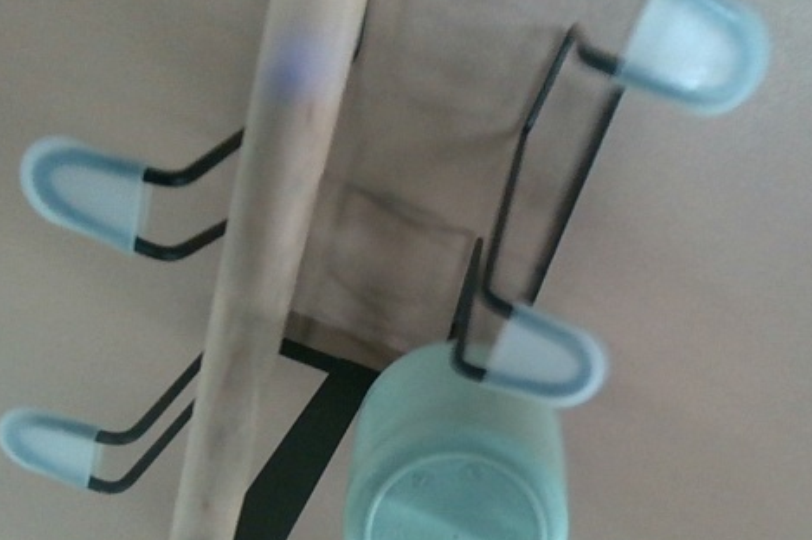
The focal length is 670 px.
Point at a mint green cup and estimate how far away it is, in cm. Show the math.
Position in the image: (454, 501)
Opposite edges: (348, 489), (565, 489)
Size in the image = 565 − 348 = 217 px
Physical size ≈ 5.6 cm
Distance = focal length × physical size / size in the image = 670 × 5.6 / 217 = 17.3 cm
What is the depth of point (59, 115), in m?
0.285
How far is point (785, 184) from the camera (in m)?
0.267
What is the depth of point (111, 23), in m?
0.267
